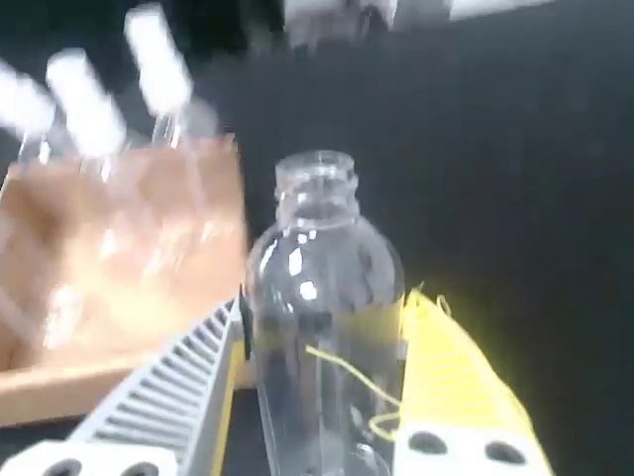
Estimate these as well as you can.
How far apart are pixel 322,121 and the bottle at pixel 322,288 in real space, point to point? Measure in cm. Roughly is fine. Just about 34 centimetres.
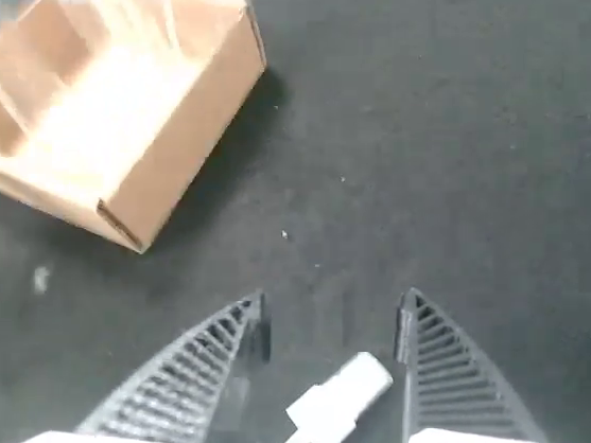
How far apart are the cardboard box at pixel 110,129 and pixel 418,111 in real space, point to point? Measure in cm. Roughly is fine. Just about 18 centimetres.
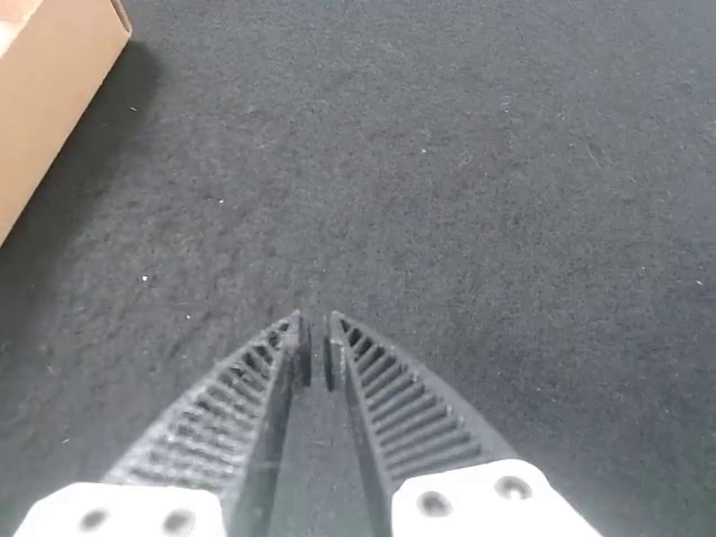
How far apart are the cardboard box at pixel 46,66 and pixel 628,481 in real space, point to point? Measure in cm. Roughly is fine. Just about 27 centimetres.
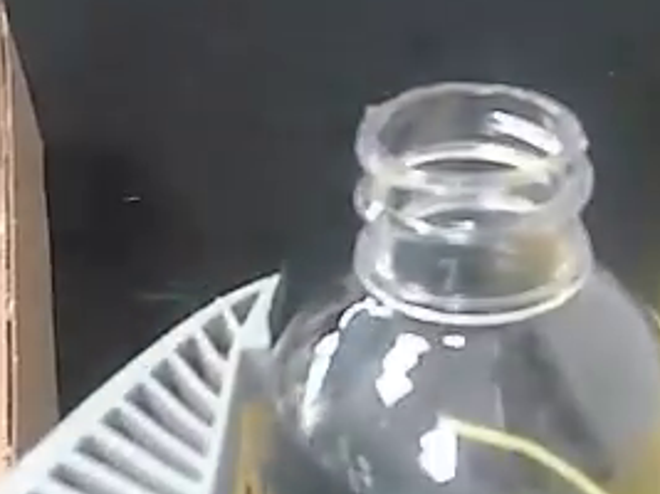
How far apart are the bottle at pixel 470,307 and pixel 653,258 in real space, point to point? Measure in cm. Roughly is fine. Just about 22 centimetres.
